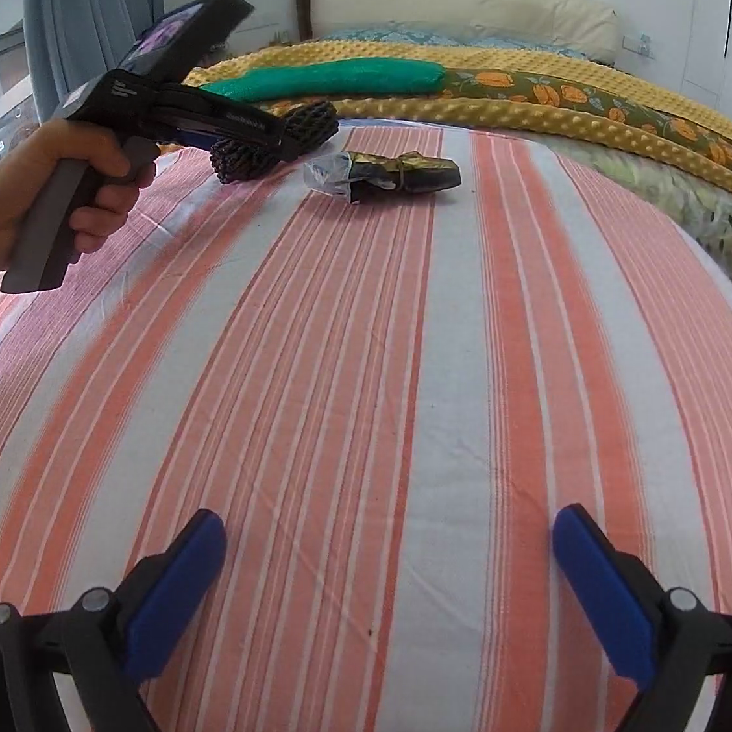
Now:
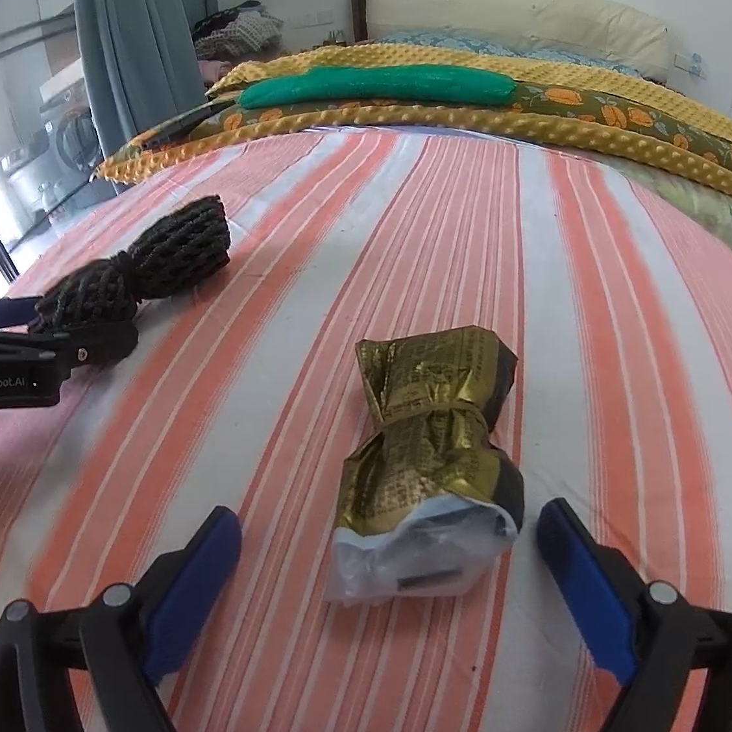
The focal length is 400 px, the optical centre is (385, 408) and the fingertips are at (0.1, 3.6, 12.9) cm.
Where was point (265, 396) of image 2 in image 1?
[180, 383]
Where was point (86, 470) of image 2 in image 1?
[28, 469]
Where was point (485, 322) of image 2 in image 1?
[386, 297]
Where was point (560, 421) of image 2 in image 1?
[461, 383]
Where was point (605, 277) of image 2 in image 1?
[518, 245]
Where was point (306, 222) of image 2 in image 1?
[227, 220]
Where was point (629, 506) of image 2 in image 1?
[535, 463]
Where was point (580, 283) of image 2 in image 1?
[490, 252]
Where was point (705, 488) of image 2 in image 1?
[625, 444]
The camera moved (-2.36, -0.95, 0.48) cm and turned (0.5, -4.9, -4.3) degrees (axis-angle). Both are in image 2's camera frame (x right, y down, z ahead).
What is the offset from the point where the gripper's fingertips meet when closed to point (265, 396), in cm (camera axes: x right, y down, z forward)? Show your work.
In image 1: (180, 383)
Lens distortion: too large to triangulate
Estimated depth: about 14.6 cm
Right of the camera = (x - centre x) * depth / focal length = (265 - 385) * 14.6 / 400 = -4.4 cm
Down from the camera = (y - centre y) * depth / focal length = (396 - 408) * 14.6 / 400 = -0.4 cm
Offset = (right, down, depth) - fingertips = (-4.4, -0.4, 14.6) - (0.1, 3.6, 12.9) = (-4.5, -4.0, 1.7) cm
Between the fingers? no
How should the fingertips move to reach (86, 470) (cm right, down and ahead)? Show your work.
In image 1: (28, 469)
Lens distortion: too large to triangulate
Estimated depth: about 12.8 cm
Right of the camera: about -12.2 cm
Down from the camera: about 2.5 cm
Offset = (right, down, depth) - fingertips = (-12.2, 2.5, 12.8) - (0.1, 3.6, 12.9) = (-12.3, -1.1, -0.1) cm
Between the fingers? no
